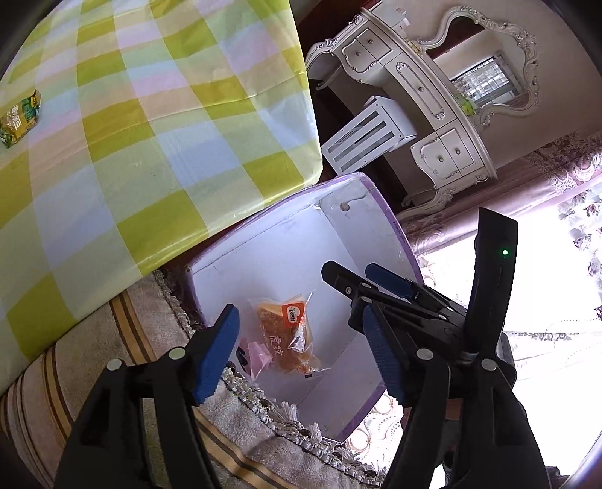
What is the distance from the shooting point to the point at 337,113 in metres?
1.57

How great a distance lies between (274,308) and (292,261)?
9.5 cm

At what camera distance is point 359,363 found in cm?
31.1

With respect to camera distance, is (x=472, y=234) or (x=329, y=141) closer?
(x=472, y=234)

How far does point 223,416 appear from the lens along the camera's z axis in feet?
0.31

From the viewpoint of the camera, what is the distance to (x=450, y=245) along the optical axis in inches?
39.97

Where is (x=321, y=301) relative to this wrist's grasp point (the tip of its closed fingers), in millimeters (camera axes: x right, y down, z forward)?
(32, 48, 238)

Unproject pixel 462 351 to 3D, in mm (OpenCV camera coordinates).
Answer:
(87, 55, 95)

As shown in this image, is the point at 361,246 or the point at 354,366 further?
the point at 361,246

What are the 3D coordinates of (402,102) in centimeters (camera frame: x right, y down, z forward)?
(62.0, -91.0, 112.4)

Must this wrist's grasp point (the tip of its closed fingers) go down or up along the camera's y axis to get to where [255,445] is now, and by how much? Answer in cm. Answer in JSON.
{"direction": "down", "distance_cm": 6.9}

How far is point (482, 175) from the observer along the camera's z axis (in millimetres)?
882

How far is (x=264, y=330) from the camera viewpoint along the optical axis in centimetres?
28.4

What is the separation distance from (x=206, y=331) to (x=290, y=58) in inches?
10.27

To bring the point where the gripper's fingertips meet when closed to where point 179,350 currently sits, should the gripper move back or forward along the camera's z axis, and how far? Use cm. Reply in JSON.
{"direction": "back", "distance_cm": 5.7}

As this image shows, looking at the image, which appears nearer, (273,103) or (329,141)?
(273,103)

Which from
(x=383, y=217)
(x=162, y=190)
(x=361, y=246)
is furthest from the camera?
(x=361, y=246)

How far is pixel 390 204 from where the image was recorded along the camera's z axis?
1.58 m

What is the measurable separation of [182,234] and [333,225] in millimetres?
324

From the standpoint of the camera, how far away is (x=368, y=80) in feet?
3.29

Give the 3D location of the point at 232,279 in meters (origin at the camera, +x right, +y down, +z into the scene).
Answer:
(-0.090, 0.038, 0.290)

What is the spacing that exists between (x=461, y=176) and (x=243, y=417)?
51.90 inches

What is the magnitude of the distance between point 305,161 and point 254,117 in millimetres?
73

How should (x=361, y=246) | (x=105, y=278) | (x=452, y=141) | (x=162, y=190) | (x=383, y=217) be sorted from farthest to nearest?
(x=452, y=141), (x=361, y=246), (x=383, y=217), (x=162, y=190), (x=105, y=278)

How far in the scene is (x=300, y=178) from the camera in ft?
0.72

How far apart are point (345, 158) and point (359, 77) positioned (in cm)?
49.4

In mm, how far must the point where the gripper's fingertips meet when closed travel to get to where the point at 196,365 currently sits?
73
